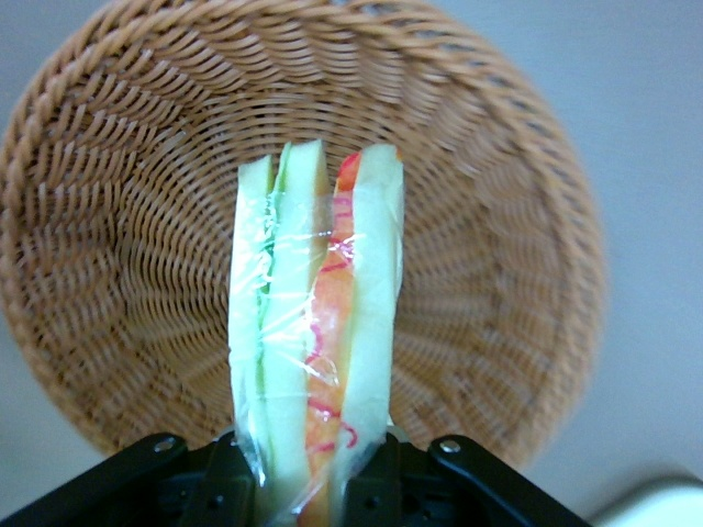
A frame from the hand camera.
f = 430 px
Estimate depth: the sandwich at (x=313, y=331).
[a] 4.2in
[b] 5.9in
[a] 4.2in
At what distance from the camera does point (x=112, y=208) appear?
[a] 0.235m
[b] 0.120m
[a] 0.235m
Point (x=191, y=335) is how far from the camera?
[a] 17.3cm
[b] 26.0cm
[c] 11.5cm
[b] 26.0cm
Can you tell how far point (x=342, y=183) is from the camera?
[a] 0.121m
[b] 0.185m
[a] 0.121m
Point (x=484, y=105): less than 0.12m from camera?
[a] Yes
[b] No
[b] No
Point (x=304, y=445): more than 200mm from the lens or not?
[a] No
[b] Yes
[a] No
